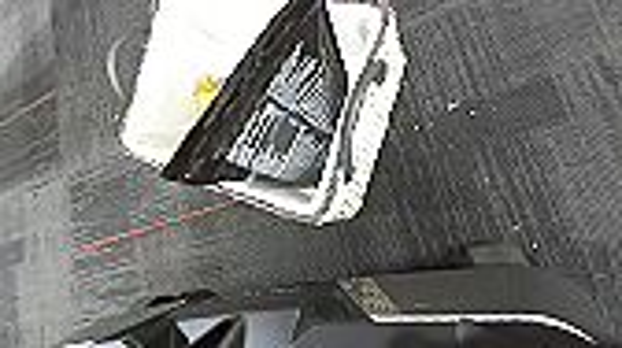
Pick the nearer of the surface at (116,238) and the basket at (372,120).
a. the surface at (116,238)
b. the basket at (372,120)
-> b
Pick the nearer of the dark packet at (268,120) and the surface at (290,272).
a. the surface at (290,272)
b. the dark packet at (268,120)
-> b
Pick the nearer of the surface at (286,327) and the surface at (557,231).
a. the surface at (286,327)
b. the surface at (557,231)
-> a
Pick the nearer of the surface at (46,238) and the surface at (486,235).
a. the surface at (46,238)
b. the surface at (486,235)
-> b
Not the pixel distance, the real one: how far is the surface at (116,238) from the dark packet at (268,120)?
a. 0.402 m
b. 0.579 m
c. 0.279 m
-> b
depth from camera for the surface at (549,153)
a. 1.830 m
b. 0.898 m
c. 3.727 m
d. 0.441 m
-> d
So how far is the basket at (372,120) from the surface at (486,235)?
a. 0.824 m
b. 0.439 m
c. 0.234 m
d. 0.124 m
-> c
